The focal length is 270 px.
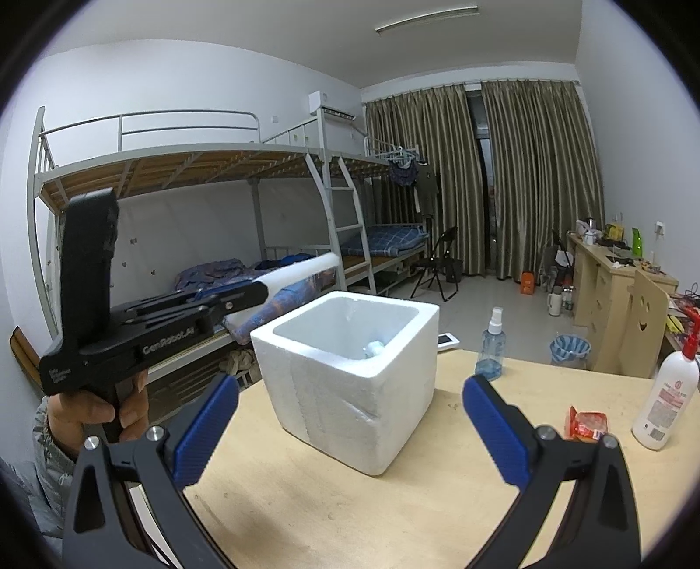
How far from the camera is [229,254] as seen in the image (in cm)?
227.8

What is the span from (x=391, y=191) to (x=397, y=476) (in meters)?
3.95

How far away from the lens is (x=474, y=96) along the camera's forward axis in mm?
2574

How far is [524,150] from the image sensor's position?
2.40m

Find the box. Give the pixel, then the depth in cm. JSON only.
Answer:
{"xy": [350, 384], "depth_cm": 22.5}

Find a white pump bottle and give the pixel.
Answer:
[664,402]

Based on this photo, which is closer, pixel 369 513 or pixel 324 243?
pixel 369 513

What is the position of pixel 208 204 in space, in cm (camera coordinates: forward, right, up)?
(203.6, -125.7, 83.1)

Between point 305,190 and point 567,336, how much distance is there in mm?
2915

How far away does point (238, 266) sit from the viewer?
79.69 inches

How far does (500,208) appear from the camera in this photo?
112.43 inches

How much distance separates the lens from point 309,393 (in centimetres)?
26.9

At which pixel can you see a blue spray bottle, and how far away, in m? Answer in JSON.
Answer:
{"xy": [493, 345], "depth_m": 0.385}

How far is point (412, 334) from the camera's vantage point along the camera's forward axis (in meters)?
0.27

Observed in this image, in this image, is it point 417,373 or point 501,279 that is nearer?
point 417,373

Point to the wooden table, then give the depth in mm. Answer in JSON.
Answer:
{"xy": [437, 504], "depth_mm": 215}

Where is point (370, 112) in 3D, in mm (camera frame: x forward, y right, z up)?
(3457, 315, 2906)

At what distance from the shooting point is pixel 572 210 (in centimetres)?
226.6

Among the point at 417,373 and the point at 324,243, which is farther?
the point at 324,243

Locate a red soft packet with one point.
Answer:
(586,427)

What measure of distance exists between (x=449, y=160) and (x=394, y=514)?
374.3 cm

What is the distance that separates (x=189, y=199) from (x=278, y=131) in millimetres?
1304
